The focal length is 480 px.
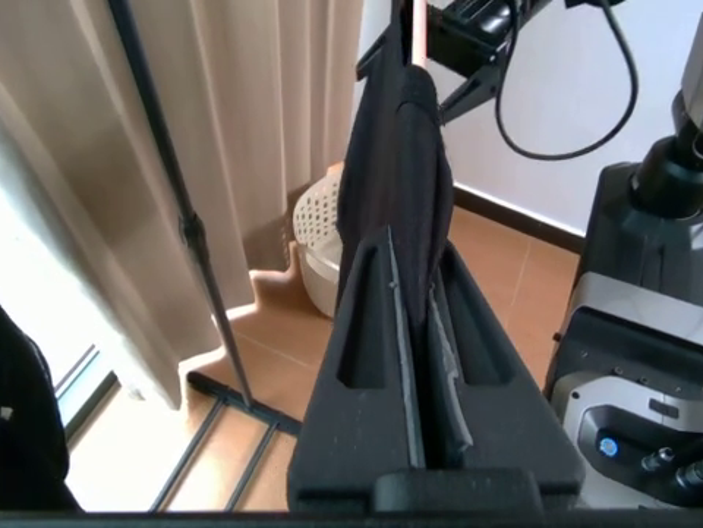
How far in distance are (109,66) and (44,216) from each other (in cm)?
22.1

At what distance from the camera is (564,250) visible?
5.620 ft

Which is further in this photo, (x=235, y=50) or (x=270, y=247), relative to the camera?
(x=270, y=247)

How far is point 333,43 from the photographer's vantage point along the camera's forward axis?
51.79 inches

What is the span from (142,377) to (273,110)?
0.674 metres

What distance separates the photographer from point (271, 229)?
4.566ft

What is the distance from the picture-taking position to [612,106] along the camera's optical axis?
4.192 feet

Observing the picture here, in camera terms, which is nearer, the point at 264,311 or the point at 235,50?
the point at 235,50

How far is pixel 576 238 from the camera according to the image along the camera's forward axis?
165.7cm

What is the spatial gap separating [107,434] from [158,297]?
1.614 ft

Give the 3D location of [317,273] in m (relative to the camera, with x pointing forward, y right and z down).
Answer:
(1.297, -0.093, 0.026)

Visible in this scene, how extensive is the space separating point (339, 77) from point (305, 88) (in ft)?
1.162

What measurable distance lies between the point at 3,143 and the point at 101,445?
99.7cm

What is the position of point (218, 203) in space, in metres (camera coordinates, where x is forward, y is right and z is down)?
(1.089, -0.302, -0.139)

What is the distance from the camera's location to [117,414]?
51.35 inches

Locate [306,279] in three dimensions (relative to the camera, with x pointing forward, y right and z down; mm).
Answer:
(1411, -132, 46)

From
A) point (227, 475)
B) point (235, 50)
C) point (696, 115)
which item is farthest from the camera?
point (227, 475)

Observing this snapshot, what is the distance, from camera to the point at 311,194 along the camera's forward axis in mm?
1372

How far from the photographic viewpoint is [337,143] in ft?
5.586

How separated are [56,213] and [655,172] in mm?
747

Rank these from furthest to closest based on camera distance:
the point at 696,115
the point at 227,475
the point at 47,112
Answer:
the point at 227,475, the point at 47,112, the point at 696,115

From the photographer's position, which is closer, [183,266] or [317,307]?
[183,266]

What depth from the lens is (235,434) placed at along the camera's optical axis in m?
1.279
